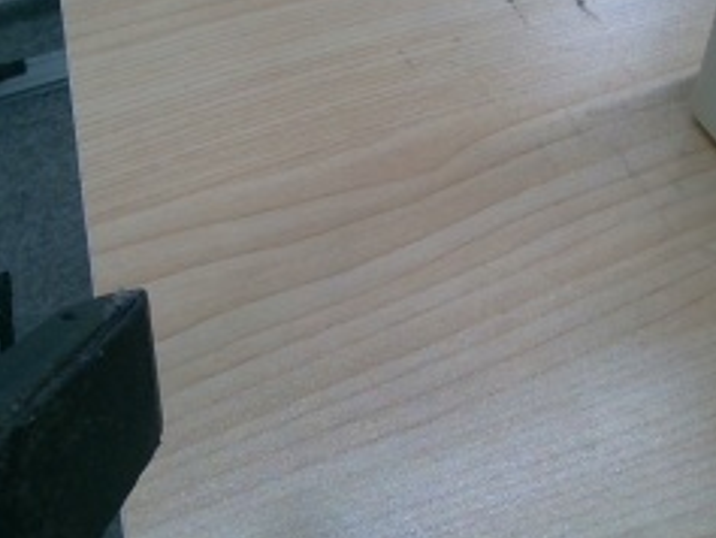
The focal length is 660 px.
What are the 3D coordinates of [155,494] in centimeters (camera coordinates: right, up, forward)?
(-4.6, -5.1, 15.1)

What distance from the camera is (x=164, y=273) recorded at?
18.1 cm

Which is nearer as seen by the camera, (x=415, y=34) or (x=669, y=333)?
(x=669, y=333)

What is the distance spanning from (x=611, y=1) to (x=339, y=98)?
0.100 metres

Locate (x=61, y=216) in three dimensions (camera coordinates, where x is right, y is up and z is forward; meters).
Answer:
(-0.509, 0.091, 1.155)

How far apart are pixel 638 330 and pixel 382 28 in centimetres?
13.2

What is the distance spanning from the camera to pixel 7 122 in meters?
1.297

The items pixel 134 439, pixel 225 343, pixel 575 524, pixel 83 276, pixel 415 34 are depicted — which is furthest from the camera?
pixel 83 276

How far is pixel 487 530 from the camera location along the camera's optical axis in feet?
0.458

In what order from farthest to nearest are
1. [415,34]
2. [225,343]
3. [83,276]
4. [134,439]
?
1. [83,276]
2. [415,34]
3. [225,343]
4. [134,439]

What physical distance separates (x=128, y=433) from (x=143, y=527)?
0.073 metres

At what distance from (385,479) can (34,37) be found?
1519mm

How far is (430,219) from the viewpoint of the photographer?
0.182m

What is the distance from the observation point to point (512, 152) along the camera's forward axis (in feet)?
0.629

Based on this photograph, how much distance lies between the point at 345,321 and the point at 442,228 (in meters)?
0.038

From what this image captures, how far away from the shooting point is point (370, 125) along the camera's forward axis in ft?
0.664

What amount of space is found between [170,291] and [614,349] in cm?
11.6

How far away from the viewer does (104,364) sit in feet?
0.268

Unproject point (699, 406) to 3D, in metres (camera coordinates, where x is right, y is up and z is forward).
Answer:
(0.079, -0.032, 0.148)

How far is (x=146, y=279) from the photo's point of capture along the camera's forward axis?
181mm

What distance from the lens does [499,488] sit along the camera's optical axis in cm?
14.4

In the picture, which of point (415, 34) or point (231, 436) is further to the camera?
point (415, 34)

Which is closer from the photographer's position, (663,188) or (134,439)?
(134,439)
